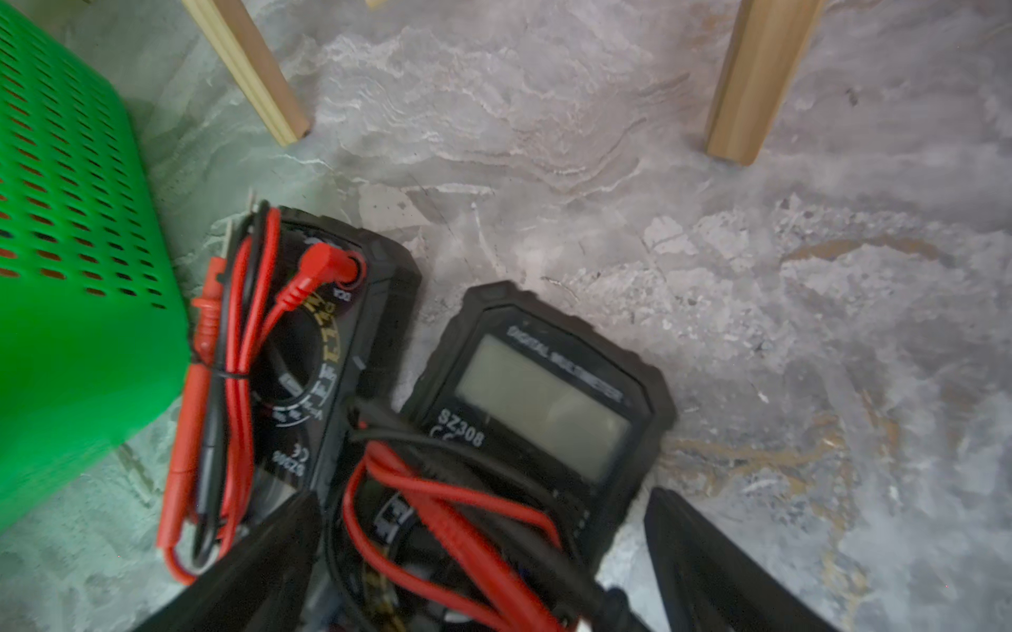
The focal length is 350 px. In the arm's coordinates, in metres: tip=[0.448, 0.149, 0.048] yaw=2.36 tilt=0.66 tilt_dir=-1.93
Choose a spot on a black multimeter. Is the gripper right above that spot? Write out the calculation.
Black multimeter: pixel (548, 394)
Going straight down, the gripper lands at: (489, 513)
Gap right in the image ≈ 0.016 m
Gap up in the image ≈ 0.029 m
Image right, in the arm's axes = (cos(yaw), sin(yaw)) = (cos(2.36), sin(2.36)) = (-0.710, 0.704)
Image up, in the arm's axes = (-sin(yaw), cos(yaw)) = (-0.704, -0.710)
Move = gap right × image right + gap up × image up = 0.016 × (-0.710, 0.704) + 0.029 × (-0.704, -0.710) = (-0.032, -0.009) m
Target = tip + move = (0.448, 0.149) + (-0.032, -0.009) = (0.416, 0.140) m
Distance to move = √((-0.032)² + (-0.009)²) = 0.033 m
Lined up (within 0.02 m)? 0.033 ≥ 0.02, so no
